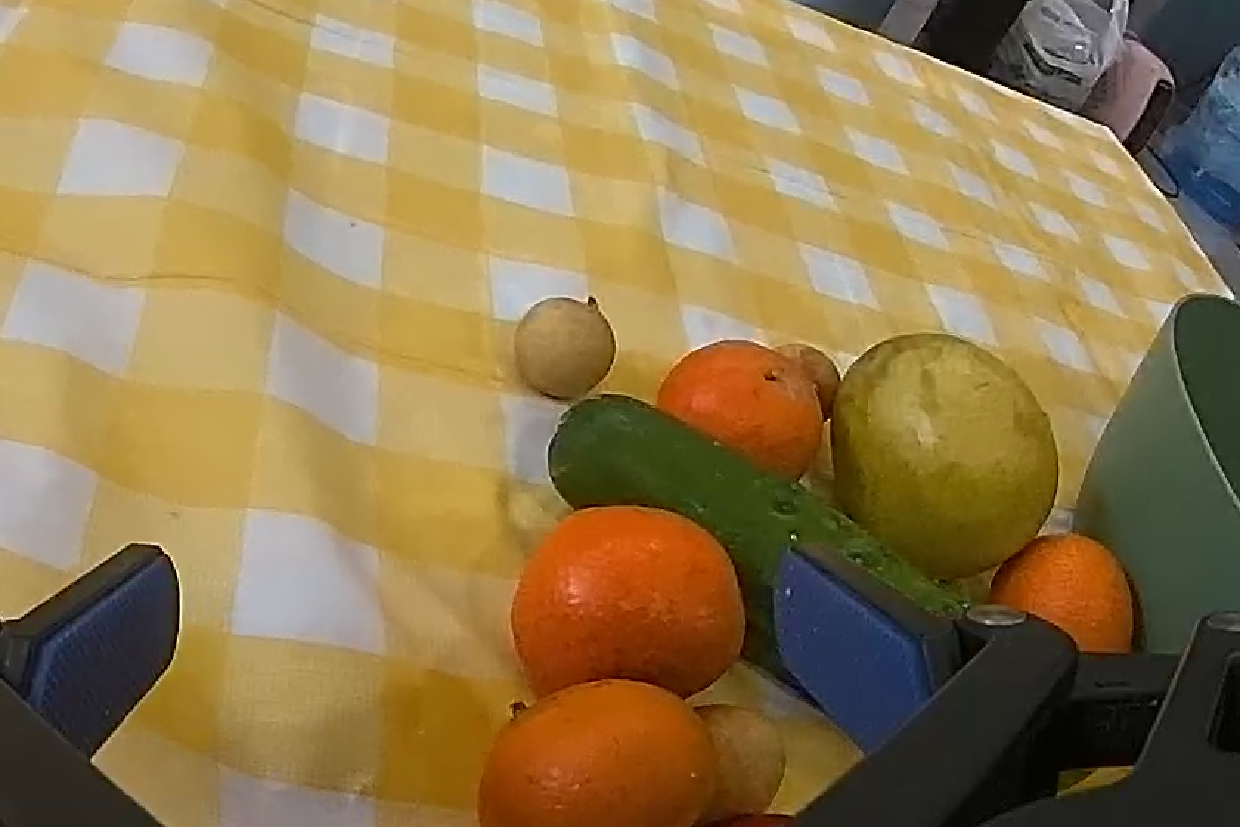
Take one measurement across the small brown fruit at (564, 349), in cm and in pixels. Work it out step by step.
Real span ≈ 2.9 cm
Edges: (512, 349), (616, 349)
Span in the image = 616 - 512 = 104 px
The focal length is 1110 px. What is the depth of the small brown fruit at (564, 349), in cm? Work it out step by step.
Distance = focal length × real span / span in the image = 1110 × 2.9 / 104 = 31.0 cm
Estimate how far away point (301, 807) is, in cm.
17.9
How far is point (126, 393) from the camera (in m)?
0.232
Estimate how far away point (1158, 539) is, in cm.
25.2
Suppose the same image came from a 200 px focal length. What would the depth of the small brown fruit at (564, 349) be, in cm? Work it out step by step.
Distance = focal length × real span / span in the image = 200 × 2.9 / 104 = 5.6 cm
